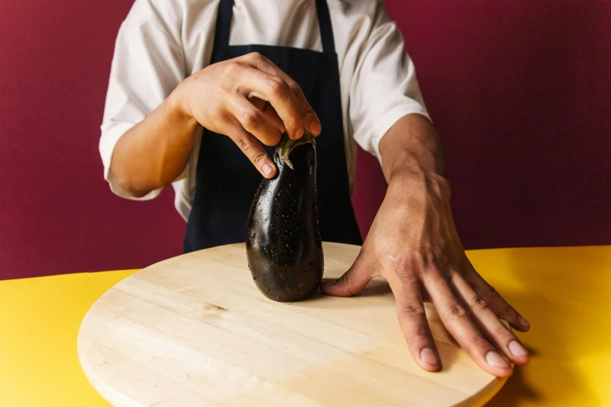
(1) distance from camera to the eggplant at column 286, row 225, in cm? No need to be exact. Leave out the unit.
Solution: 82
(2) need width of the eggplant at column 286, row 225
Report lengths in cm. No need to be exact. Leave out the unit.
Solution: 8
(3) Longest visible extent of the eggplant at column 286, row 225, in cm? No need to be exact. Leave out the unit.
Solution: 18
